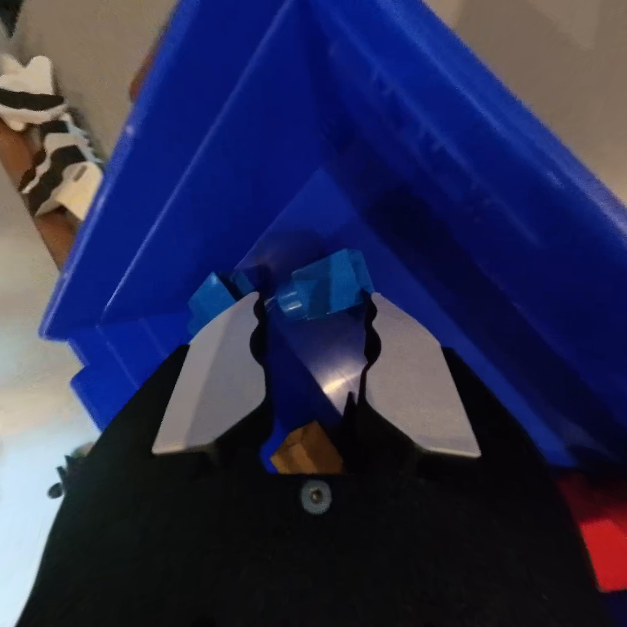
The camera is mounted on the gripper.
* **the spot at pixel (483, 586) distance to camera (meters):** 0.040
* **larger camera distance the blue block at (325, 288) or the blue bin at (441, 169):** blue block
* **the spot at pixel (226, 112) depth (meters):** 0.108
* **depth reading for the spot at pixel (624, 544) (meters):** 0.116
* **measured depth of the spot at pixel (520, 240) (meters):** 0.086
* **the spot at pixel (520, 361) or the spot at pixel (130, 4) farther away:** spot at pixel (130, 4)
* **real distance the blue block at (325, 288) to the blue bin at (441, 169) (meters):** 0.076
